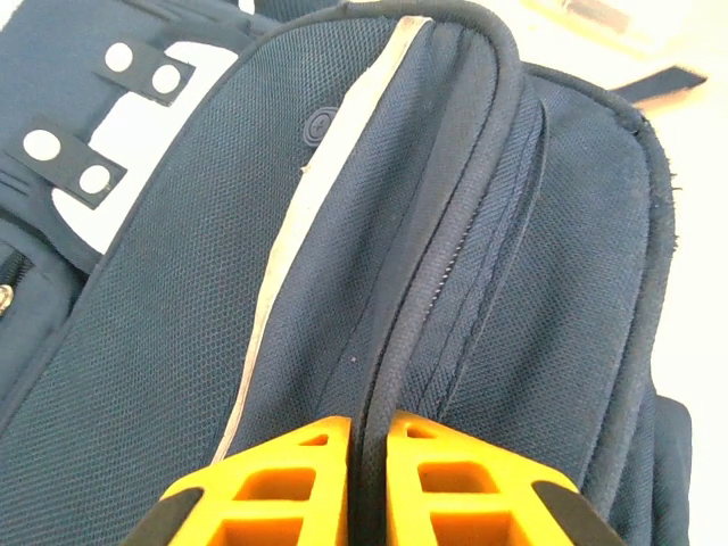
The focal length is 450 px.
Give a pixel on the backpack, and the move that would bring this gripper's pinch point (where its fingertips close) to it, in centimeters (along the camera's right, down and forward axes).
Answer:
[490, 204], offset (2.6, -4.9, 0.3)

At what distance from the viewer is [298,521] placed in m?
0.057

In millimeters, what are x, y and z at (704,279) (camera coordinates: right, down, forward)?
(194, 4, 248)

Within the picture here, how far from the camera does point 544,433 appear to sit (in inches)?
3.65

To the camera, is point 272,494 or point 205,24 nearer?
point 272,494

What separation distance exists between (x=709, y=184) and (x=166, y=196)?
30.1cm

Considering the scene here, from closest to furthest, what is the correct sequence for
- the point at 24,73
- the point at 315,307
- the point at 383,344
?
1. the point at 383,344
2. the point at 315,307
3. the point at 24,73

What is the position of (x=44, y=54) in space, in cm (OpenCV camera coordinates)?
(-16.9, -11.8, 23.7)

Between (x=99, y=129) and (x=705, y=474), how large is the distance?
13.89 inches

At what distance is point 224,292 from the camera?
5.30 inches

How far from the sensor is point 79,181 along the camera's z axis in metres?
0.224

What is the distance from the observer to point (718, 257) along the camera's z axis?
25.2cm

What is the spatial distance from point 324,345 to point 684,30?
0.351 metres

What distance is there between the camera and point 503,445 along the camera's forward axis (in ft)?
0.311

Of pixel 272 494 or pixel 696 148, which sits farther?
pixel 696 148

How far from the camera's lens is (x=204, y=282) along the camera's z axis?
13.8 centimetres

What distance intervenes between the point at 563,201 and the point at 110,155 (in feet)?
0.714

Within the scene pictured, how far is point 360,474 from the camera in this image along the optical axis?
0.077 meters
